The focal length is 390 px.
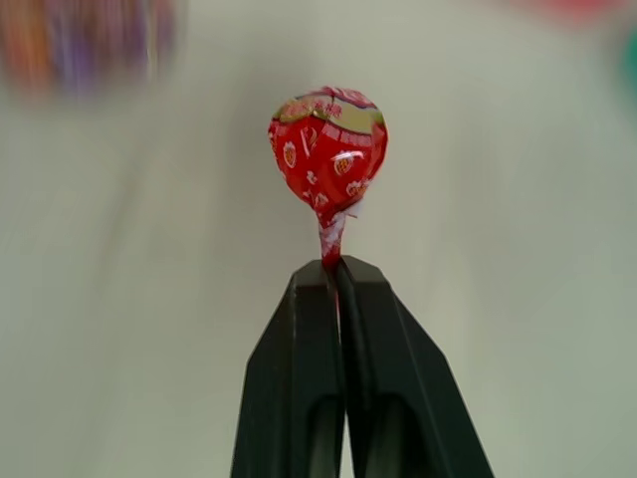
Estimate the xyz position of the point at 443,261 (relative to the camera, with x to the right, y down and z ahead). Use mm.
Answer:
(68, 12, 203)

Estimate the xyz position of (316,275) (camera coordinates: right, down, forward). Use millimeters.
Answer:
(1, 8, 86)

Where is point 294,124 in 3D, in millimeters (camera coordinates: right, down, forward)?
(-4, -27, 92)

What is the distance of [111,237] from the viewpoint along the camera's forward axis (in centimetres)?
19.5

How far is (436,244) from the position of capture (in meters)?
0.207

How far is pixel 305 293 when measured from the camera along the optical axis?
2.98 inches

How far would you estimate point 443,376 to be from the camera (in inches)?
2.49

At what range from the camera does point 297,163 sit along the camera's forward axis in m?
0.092

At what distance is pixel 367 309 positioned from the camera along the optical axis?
0.072m

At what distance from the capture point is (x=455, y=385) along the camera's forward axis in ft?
0.205

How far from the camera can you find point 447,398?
6.0 centimetres

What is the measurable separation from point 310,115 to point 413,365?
59 mm

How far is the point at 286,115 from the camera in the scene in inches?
3.72
